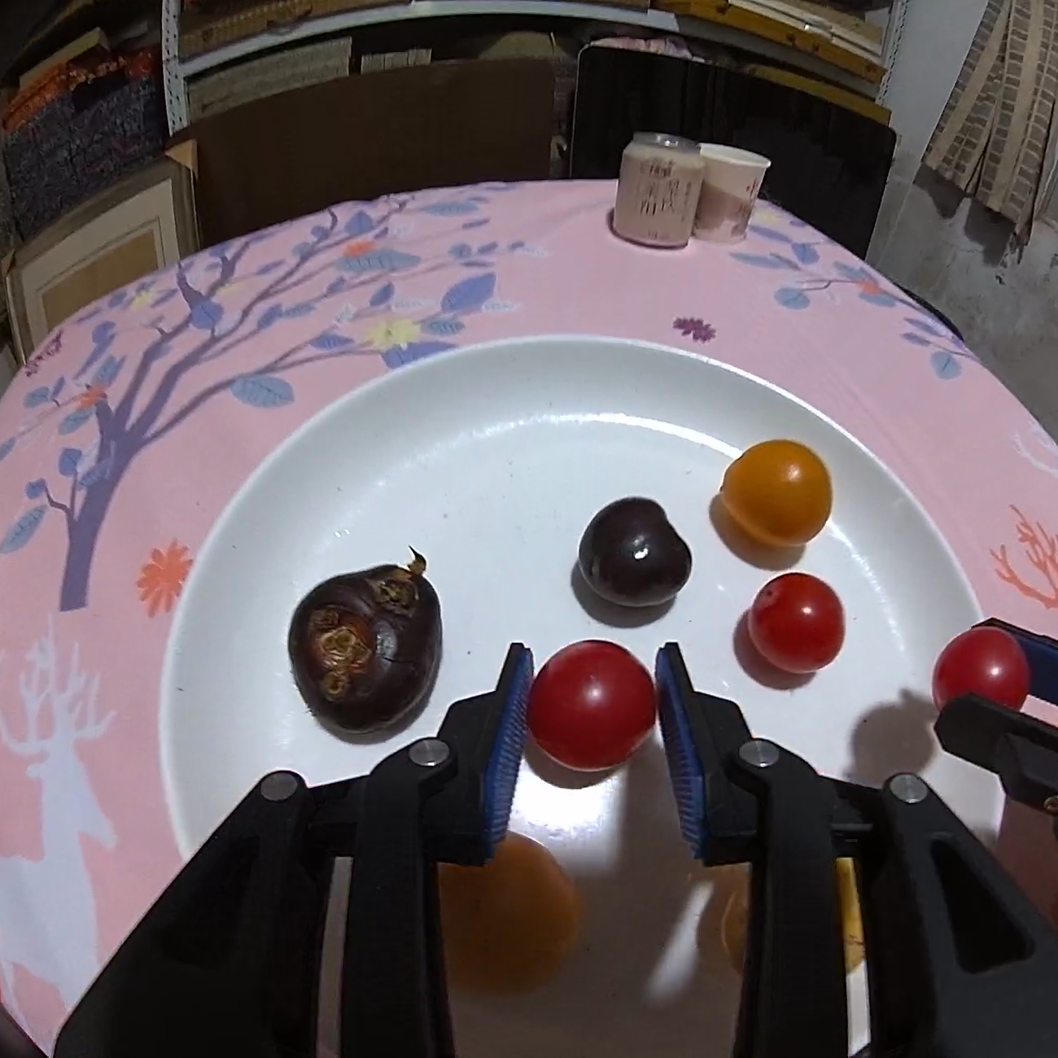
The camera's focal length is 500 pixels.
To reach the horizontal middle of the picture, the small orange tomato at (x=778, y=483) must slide left.
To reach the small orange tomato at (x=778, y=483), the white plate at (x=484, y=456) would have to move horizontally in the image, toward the right.
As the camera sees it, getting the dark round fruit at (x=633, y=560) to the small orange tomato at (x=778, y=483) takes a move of 49 millimeters right, 24 millimeters up and 15 millimeters forward.
